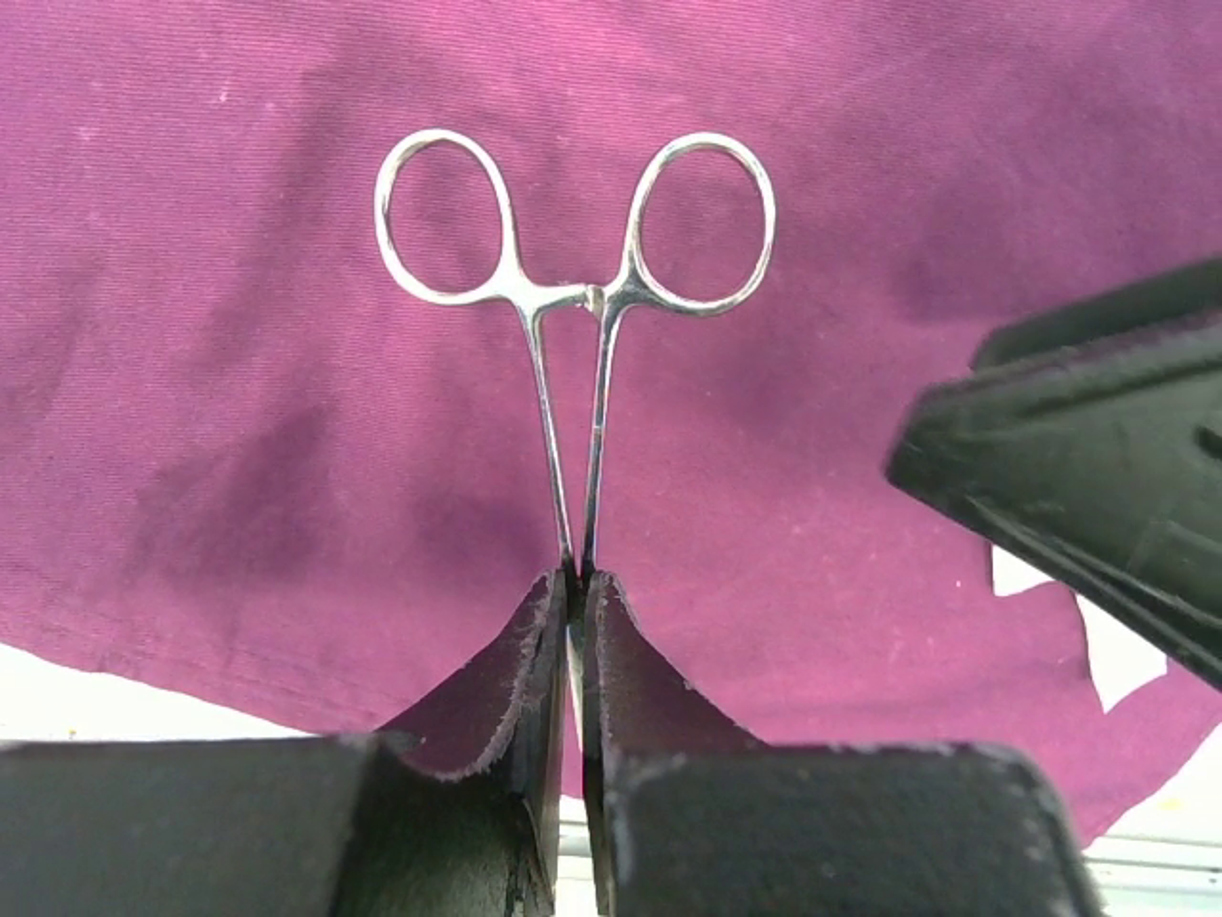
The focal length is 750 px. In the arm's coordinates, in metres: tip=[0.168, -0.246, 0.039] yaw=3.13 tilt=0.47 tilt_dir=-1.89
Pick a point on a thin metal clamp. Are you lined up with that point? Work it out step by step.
Thin metal clamp: pixel (579, 295)
Where the gripper would land: (571, 536)
Error right in the picture ≈ 0.002 m
Error up in the picture ≈ 0.054 m
Picture right, in the arm's axes = (cos(yaw), sin(yaw)) = (cos(3.13), sin(3.13)) = (-1.000, 0.012)
Picture up, in the arm's axes = (-sin(yaw), cos(yaw)) = (-0.012, -1.000)
Move = error right × picture right + error up × picture up = 0.002 × (-1.000, 0.012) + 0.054 × (-0.012, -1.000) = (-0.003, -0.054) m
New position = tip + move = (0.168, -0.246) + (-0.003, -0.054) = (0.165, -0.300) m
Distance to move = √((-0.003)² + (-0.054)²) = 0.054 m
Lined up (within 0.02 m)? 0.054 ≥ 0.02, so no
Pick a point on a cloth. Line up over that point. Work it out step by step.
Cloth: pixel (249, 383)
Where the gripper would land: (571, 536)
Error right in the picture ≈ -0.063 m
Error up in the picture ≈ 0.037 m
Picture right, in the arm's axes = (cos(yaw), sin(yaw)) = (cos(3.13), sin(3.13)) = (-1.000, 0.012)
Picture up, in the arm's axes = (-sin(yaw), cos(yaw)) = (-0.012, -1.000)
Move = error right × picture right + error up × picture up = -0.063 × (-1.000, 0.012) + 0.037 × (-0.012, -1.000) = (0.063, -0.038) m
New position = tip + move = (0.168, -0.246) + (0.063, -0.038) = (0.231, -0.284) m
Distance to move = √(0.063² + (-0.038)²) = 0.074 m
Lined up already (within 0.02 m)? 0.074 ≥ 0.02, so no
